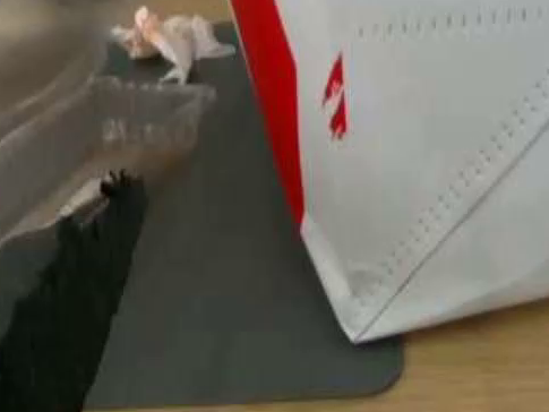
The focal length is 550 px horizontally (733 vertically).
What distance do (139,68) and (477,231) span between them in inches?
14.34

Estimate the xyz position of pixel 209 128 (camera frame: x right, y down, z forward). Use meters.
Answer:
(-0.044, -0.041, 0.396)

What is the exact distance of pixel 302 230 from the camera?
9.63 inches

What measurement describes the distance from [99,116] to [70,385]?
1.173ft

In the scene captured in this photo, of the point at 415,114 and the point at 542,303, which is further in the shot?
the point at 542,303

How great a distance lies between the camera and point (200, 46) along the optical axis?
49.7cm

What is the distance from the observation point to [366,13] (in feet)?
0.609

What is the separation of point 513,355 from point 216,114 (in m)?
0.256

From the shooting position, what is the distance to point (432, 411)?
20.8 cm

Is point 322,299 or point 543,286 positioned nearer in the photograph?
point 543,286

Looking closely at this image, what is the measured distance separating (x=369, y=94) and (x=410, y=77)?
15 mm

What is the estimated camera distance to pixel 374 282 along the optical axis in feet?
0.724

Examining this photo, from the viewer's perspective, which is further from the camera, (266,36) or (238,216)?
(238,216)

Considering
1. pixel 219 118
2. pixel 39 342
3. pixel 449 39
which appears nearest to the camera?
pixel 39 342

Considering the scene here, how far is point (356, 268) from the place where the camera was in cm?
22.1

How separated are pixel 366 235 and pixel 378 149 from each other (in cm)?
2.8

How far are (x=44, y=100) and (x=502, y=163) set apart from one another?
0.383m

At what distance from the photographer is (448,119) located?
19.2 cm

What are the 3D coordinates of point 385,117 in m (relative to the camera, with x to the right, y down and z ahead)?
(0.040, -0.024, 0.196)

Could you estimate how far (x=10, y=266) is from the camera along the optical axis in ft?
0.301

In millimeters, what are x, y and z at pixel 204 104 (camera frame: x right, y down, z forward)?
(-51, -57, 420)

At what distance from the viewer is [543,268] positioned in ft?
0.689

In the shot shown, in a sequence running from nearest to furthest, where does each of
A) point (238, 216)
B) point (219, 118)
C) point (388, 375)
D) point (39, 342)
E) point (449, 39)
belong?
point (39, 342) < point (449, 39) < point (388, 375) < point (238, 216) < point (219, 118)
